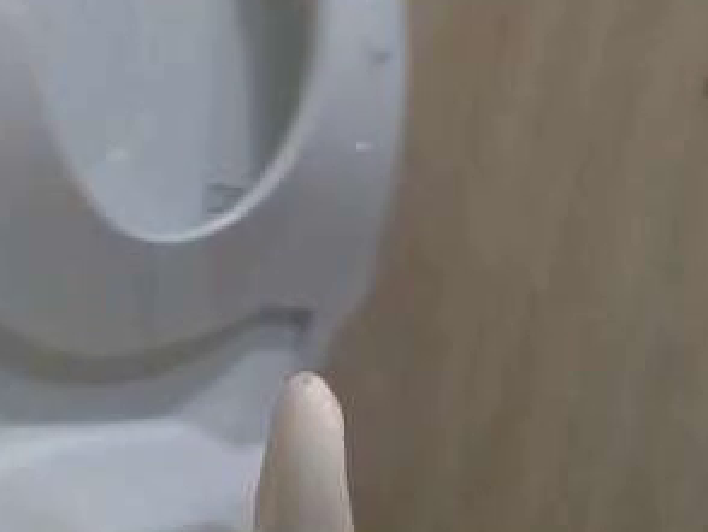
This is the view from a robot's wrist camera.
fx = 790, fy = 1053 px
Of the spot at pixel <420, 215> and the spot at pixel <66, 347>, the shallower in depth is the spot at pixel <66, 347>.
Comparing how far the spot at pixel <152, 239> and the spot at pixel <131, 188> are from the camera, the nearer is the spot at pixel <152, 239>.
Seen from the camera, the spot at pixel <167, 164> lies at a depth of 53 centimetres.
